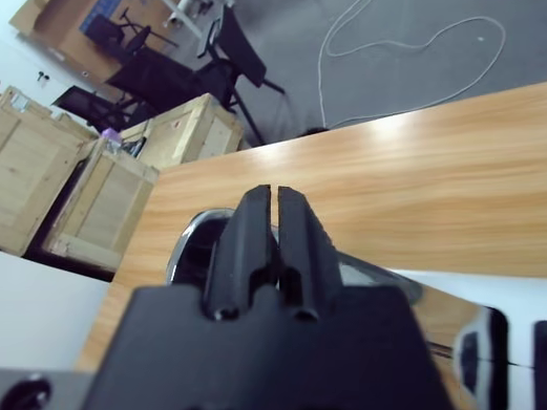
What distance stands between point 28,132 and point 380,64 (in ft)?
5.512

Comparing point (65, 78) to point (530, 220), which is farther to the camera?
point (65, 78)

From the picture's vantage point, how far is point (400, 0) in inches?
74.94

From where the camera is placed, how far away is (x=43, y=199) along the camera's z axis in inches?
42.53

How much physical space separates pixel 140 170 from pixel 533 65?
5.265ft

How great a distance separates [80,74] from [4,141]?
351.2 cm

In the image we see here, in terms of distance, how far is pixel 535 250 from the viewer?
0.331 meters

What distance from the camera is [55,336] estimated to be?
0.782 meters

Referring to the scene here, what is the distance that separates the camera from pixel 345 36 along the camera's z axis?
2072 millimetres

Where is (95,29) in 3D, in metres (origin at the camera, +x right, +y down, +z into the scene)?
(-2.110, -2.075, 3.669)

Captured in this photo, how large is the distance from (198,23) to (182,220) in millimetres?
3973

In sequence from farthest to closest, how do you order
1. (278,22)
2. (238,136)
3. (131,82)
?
(278,22)
(131,82)
(238,136)

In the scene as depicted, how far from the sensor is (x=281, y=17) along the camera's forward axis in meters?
2.763

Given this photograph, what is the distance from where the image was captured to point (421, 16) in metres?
1.740

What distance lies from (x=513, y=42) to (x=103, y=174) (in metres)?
1.752

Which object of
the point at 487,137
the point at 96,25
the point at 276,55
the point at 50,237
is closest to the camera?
the point at 487,137

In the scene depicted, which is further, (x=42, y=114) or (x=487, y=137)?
(x=42, y=114)

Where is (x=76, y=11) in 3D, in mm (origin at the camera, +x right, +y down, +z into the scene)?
(-2348, -2313, 3671)

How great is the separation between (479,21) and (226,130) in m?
1.325

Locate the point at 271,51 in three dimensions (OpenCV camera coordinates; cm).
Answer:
(-1.8, -125.4, 258.2)

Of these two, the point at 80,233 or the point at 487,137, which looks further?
the point at 80,233

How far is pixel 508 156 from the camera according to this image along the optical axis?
39.1 cm

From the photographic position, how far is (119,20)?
13.070ft
